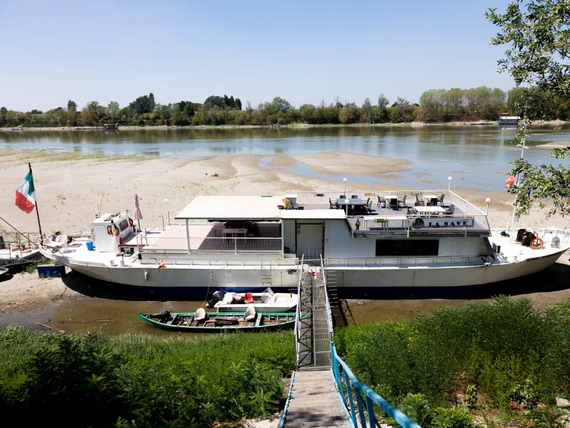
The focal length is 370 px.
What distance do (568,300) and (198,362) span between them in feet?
33.4

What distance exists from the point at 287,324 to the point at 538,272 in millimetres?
12912

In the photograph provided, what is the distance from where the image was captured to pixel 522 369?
7.39 meters

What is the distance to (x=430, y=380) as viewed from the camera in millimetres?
7204

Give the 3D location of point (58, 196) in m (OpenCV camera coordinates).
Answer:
(-20.56, -1.61, 34.41)

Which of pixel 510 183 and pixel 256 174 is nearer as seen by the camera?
pixel 510 183

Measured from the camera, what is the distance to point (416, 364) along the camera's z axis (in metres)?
7.45

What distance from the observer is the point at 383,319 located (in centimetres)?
1521

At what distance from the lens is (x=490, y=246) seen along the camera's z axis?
16.2m

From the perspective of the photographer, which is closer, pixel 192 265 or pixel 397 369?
pixel 397 369

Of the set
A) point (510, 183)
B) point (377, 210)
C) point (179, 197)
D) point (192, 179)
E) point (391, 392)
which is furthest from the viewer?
point (192, 179)

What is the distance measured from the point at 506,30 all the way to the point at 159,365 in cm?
1129

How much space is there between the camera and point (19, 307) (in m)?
16.6

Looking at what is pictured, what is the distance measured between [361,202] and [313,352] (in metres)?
8.42

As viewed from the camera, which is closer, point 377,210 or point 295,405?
point 295,405

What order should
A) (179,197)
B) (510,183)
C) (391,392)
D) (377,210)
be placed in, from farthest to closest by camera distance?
(179,197), (377,210), (510,183), (391,392)

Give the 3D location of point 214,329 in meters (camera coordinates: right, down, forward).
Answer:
(-2.68, 4.41, 14.32)

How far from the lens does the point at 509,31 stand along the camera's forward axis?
29.0 feet

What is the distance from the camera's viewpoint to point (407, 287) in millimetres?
16507

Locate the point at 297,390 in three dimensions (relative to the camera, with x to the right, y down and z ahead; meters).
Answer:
(0.26, 3.75, 7.93)

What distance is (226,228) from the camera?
56.0ft

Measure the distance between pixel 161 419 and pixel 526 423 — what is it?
6280 millimetres

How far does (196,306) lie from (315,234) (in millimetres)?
6129
